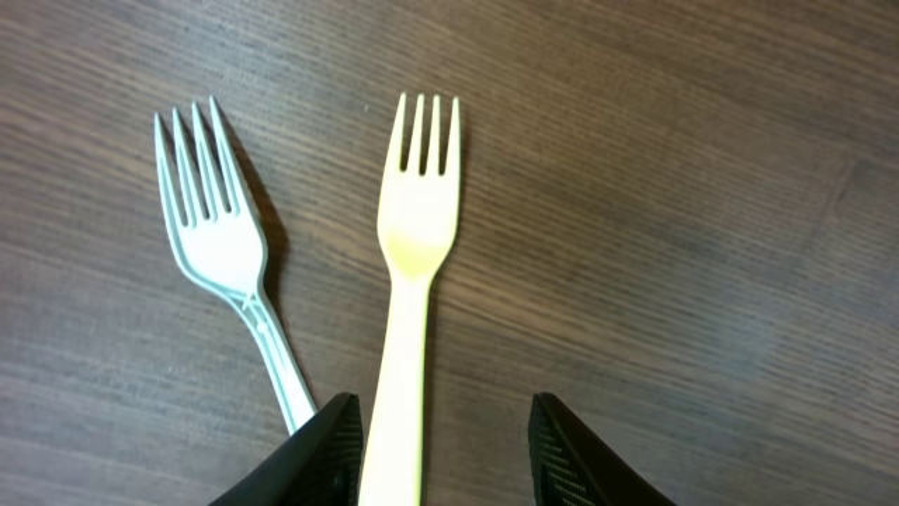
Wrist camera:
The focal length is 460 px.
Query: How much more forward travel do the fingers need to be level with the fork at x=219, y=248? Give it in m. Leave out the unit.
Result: 0.057
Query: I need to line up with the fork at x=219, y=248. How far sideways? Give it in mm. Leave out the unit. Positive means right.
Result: -71
